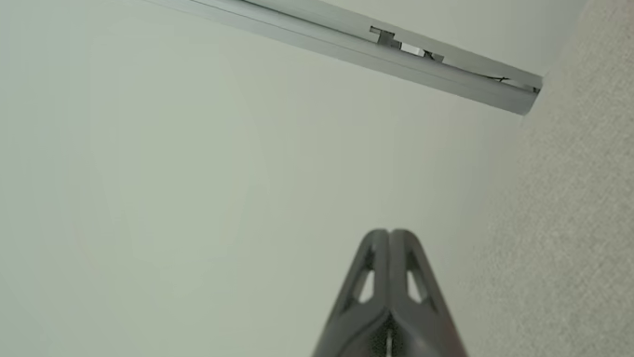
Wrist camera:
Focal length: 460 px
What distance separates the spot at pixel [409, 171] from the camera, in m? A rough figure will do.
0.75
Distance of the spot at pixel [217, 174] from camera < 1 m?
Yep.
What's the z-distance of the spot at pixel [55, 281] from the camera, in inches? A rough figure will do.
40
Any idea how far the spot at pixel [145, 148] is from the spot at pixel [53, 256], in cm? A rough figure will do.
36
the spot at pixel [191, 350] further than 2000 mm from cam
Nope.
